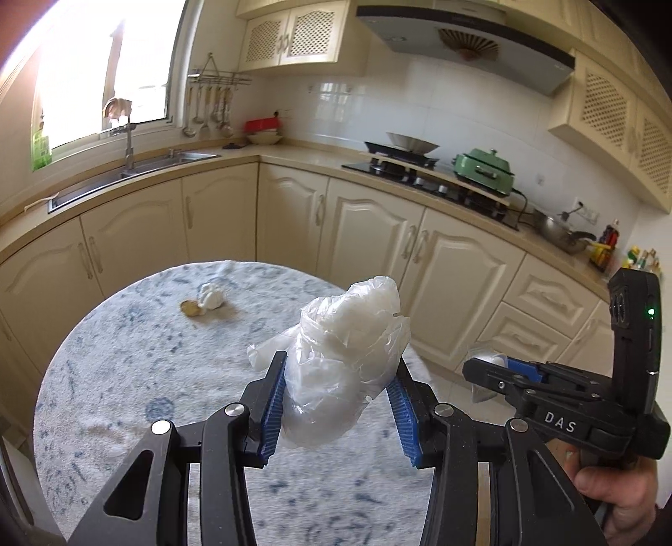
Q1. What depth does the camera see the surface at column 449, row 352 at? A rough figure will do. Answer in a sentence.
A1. Measured from the camera, the surface at column 449, row 352 is 115 centimetres away.

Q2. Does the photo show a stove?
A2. yes

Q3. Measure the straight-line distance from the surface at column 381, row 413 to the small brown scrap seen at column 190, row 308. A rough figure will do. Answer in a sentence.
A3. Measured point to point, the surface at column 381, row 413 and the small brown scrap seen at column 190, row 308 are 31 centimetres apart.

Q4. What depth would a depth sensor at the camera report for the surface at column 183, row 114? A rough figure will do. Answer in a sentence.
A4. The depth of the surface at column 183, row 114 is 103 centimetres.

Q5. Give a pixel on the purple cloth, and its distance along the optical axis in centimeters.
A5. No purple cloth in view, so I can't say.

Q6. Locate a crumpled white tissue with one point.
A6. column 211, row 295

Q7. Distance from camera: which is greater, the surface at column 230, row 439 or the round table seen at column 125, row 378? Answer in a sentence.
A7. Seen from the camera, of the surface at column 230, row 439 and the round table seen at column 125, row 378 the further one is the round table seen at column 125, row 378.

